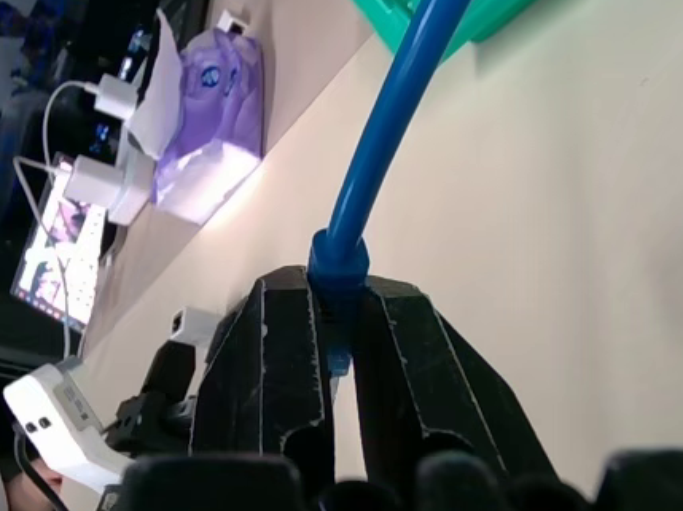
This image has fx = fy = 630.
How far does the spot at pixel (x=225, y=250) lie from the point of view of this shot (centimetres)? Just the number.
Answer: 44.7
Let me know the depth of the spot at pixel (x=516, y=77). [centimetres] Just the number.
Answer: 23.6
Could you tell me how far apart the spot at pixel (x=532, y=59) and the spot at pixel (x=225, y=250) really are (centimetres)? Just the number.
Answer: 27.0
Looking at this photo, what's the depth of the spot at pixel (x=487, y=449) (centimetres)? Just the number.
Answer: 6.6
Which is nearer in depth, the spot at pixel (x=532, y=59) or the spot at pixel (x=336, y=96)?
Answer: spot at pixel (x=532, y=59)
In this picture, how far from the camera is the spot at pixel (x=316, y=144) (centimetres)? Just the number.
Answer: 36.4
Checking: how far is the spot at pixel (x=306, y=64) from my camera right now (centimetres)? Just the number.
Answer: 41.4
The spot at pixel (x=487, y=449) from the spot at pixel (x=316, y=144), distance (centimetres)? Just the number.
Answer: 31.1
